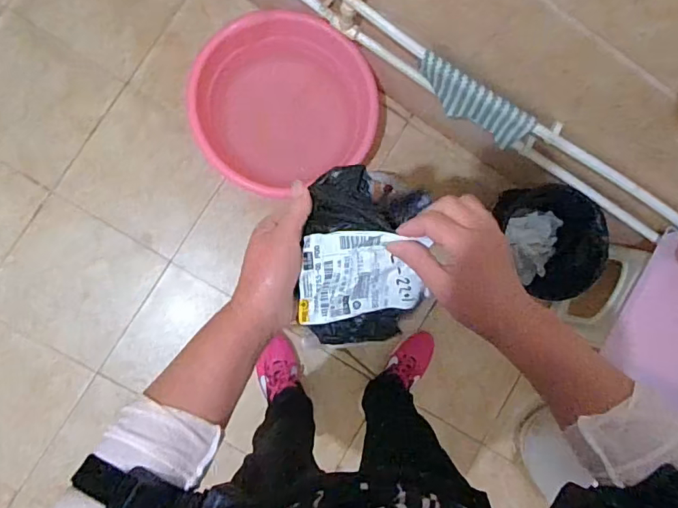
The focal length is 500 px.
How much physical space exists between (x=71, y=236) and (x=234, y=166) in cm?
38.4

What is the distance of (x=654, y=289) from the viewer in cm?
98.2

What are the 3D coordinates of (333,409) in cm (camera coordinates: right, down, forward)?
(-1.2, 37.2, 119.7)

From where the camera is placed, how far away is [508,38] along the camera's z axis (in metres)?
0.783

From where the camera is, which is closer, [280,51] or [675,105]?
[675,105]

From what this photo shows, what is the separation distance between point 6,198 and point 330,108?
0.732m

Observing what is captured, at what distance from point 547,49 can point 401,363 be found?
2.330 feet

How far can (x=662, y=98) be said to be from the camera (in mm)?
697

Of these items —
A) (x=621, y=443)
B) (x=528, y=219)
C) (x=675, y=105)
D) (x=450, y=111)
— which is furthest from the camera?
(x=528, y=219)

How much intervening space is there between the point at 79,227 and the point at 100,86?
317 millimetres

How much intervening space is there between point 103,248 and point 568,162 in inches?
39.90

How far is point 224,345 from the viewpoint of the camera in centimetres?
37.0

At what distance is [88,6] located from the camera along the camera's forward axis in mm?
1142

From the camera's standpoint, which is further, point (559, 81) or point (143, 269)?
point (143, 269)

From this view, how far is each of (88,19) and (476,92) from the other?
0.870m

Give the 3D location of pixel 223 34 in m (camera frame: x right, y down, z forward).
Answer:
(-0.242, -0.462, 1.071)

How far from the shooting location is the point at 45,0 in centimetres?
114.5

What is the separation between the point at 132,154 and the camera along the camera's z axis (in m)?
1.146

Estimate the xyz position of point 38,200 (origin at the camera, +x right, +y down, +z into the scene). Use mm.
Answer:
(-655, -116, 1138)

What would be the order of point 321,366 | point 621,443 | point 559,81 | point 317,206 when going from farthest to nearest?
point 321,366
point 559,81
point 317,206
point 621,443

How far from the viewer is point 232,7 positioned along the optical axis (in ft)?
3.744

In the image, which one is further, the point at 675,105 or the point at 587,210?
the point at 587,210

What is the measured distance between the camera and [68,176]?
3.766 feet
